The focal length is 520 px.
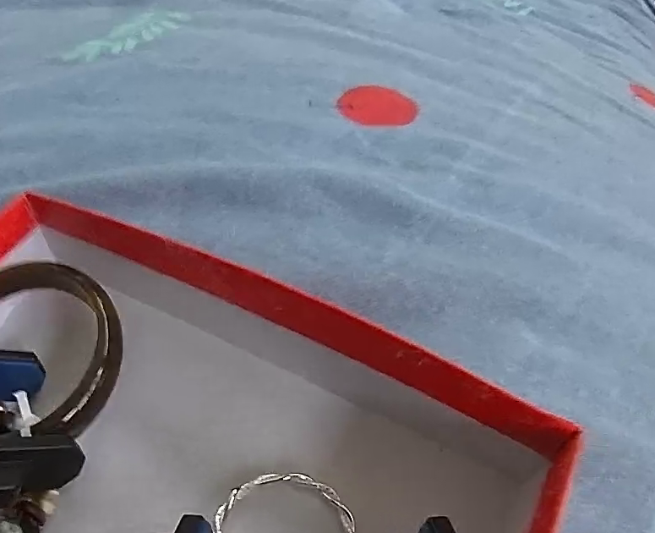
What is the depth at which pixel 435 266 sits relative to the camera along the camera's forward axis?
195 mm

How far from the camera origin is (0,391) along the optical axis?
0.139 m

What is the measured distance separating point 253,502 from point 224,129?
0.185m

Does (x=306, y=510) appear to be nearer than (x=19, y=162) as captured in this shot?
Yes

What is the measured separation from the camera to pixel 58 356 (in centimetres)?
16.1

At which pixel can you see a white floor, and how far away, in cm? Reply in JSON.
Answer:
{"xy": [399, 498], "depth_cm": 13.4}

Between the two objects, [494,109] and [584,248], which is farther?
[494,109]

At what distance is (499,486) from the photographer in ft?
0.434

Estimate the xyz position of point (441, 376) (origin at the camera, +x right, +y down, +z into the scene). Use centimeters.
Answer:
(2.9, 2.7, 12.8)

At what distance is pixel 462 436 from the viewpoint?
135mm

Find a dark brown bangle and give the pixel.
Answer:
(99, 316)

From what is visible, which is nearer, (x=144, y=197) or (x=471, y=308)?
(x=471, y=308)

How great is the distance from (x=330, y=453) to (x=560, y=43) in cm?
47.3

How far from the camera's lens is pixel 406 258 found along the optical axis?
0.197 meters

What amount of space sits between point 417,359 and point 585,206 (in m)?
0.167

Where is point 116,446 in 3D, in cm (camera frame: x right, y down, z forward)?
(-6.5, 5.2, 14.2)

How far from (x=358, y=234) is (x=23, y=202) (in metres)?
0.129

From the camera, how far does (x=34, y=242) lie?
18.0 centimetres

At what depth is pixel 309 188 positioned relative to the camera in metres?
0.223
